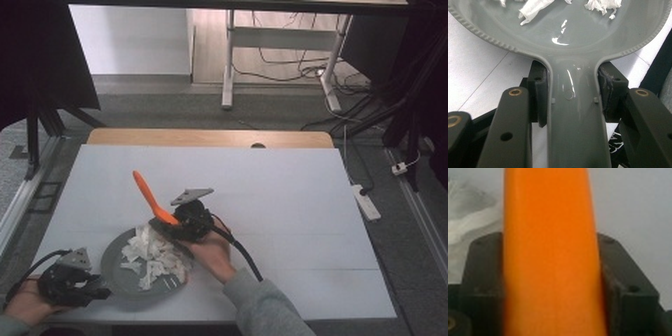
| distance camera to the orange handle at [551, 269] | 8.7 cm |
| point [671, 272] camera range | 16.9 cm |
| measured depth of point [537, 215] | 9.3 cm |
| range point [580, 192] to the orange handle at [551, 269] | 2.4 cm |
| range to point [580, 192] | 9.9 cm |
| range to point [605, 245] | 10.2 cm |
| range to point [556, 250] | 8.9 cm |
